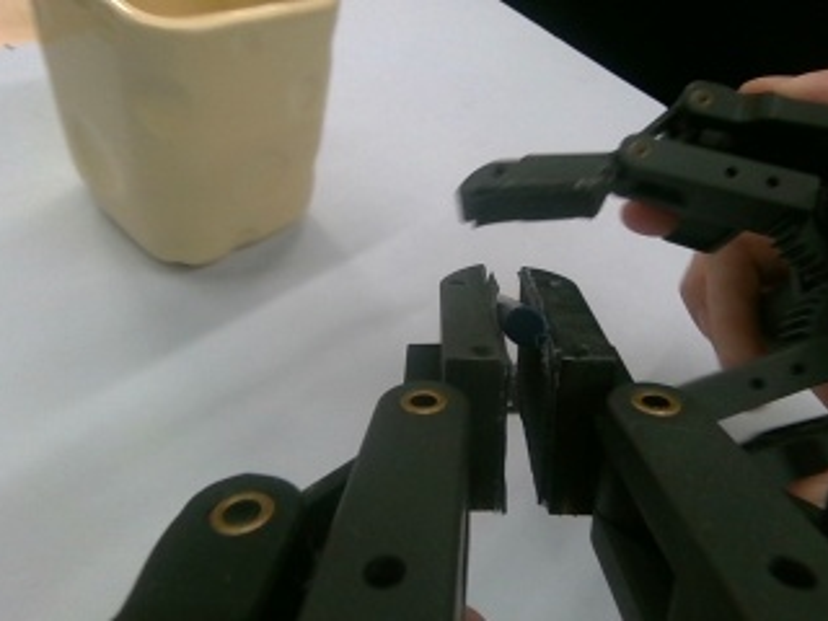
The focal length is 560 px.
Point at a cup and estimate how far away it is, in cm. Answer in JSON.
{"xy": [190, 117], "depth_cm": 18.5}
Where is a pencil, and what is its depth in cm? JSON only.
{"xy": [521, 319], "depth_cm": 9.5}
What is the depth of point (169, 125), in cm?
18.5
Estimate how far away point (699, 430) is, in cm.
6.9
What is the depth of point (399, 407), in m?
0.075
